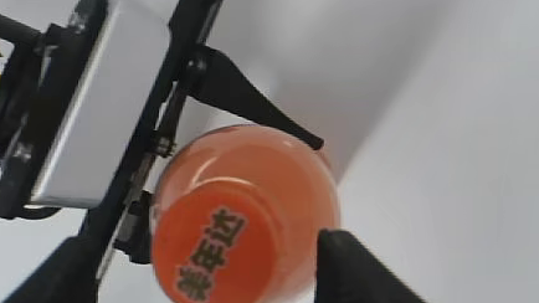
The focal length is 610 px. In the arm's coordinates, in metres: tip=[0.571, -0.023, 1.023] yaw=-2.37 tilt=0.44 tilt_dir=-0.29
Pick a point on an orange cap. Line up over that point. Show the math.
Orange cap: at (214, 244)
Spot straight below the gripper: (218, 267)
Error right in the image ≈ -0.001 m
Error up in the image ≈ 0.005 m
Image right, in the arm's axes = (cos(yaw), sin(yaw)) = (cos(-2.37), sin(-2.37)) = (-0.717, -0.697)
Image up, in the arm's axes = (-sin(yaw), cos(yaw)) = (0.697, -0.717)
Move = error right · image right + error up · image up = -0.001 · (-0.717, -0.697) + 0.005 · (0.697, -0.717) = (0.004, -0.003) m
New position = tip + move = (0.571, -0.023) + (0.004, -0.003) = (0.575, -0.026) m
Distance to move = √(0.004² + (-0.003)²) = 0.005 m
Lined up to begin with (within 0.02 m)? 0.005 < 0.02, so yes
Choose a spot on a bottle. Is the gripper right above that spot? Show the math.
Bottle: at (244, 204)
Spot straight below the gripper: (218, 267)
Error right in the image ≈ 0.005 m
Error up in the image ≈ 0.014 m
Image right, in the arm's axes = (cos(yaw), sin(yaw)) = (cos(-2.37), sin(-2.37)) = (-0.717, -0.697)
Image up, in the arm's axes = (-sin(yaw), cos(yaw)) = (0.697, -0.717)
Move = error right · image right + error up · image up = 0.005 · (-0.717, -0.697) + 0.014 · (0.697, -0.717) = (0.006, -0.014) m
New position = tip + move = (0.571, -0.023) + (0.006, -0.014) = (0.577, -0.037) m
Distance to move = √(0.006² + (-0.014)²) = 0.015 m
Lined up (within 0.02 m)? 0.015 < 0.02, so yes
